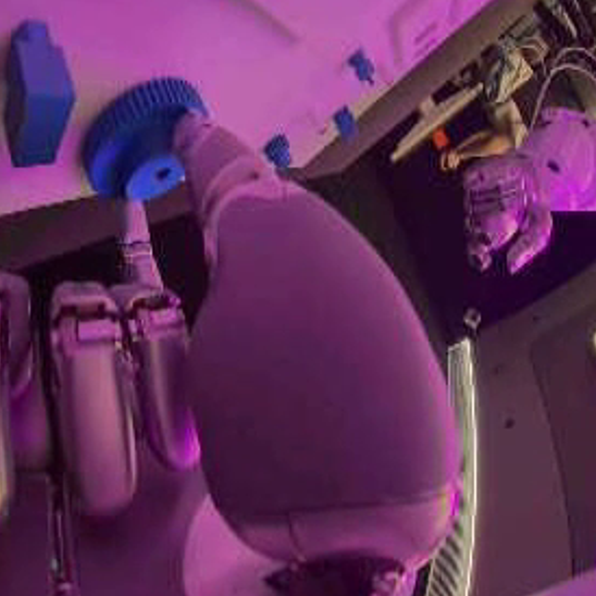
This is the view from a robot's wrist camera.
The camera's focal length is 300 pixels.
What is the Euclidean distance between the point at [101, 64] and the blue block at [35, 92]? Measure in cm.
Approx. 4 cm.
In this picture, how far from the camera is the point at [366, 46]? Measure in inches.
Approx. 7 in.
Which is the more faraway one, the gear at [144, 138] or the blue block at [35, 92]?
The gear.
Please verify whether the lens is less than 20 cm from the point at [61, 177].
Yep.
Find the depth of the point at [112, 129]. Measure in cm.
Approx. 8 cm.
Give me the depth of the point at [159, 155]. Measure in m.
Approx. 0.10 m.
